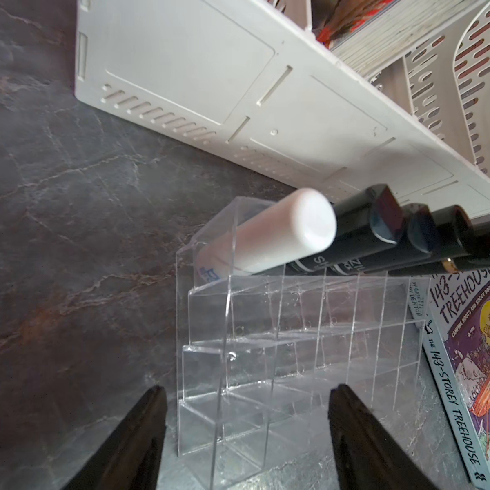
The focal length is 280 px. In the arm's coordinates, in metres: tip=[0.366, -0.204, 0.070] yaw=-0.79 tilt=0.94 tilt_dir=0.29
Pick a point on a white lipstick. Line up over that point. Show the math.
White lipstick: pixel (283, 238)
Going straight down, the gripper lands at: (188, 380)
Gap right in the picture ~ -0.007 m, ignoring height (the point only appears right of the landing spot because of the viewpoint)
Gap up in the picture ~ 0.044 m
Picture right, in the arm's axes = (cos(yaw), sin(yaw)) = (cos(-0.79), sin(-0.79)) = (0.704, -0.710)
Picture up, in the arm's axes = (-sin(yaw), cos(yaw)) = (0.710, 0.704)
Move = gap right * picture right + gap up * picture up = -0.007 * (0.704, -0.710) + 0.044 * (0.710, 0.704) = (0.026, 0.036) m
Target = tip + move = (0.366, -0.204) + (0.026, 0.036) = (0.392, -0.168) m
Length of the move = sqrt(0.026**2 + 0.036**2) = 0.044 m
Already lined up (within 0.02 m)? 0.044 >= 0.02, so no
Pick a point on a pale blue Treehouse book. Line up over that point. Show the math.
Pale blue Treehouse book: pixel (486, 381)
Going straight down, the gripper lands at: (188, 380)
Gap right in the picture ~ 0.292 m
Gap up in the picture ~ -0.018 m
Picture right, in the arm's axes = (cos(yaw), sin(yaw)) = (cos(-0.79), sin(-0.79)) = (0.704, -0.710)
Picture up, in the arm's axes = (-sin(yaw), cos(yaw)) = (0.710, 0.704)
Move = gap right * picture right + gap up * picture up = 0.292 * (0.704, -0.710) + (-0.018) * (0.710, 0.704) = (0.193, -0.220) m
Target = tip + move = (0.366, -0.204) + (0.193, -0.220) = (0.559, -0.424) m
Length of the move = sqrt(0.193**2 + (-0.220)**2) = 0.293 m
Already lined up (within 0.02 m)? 0.293 >= 0.02, so no
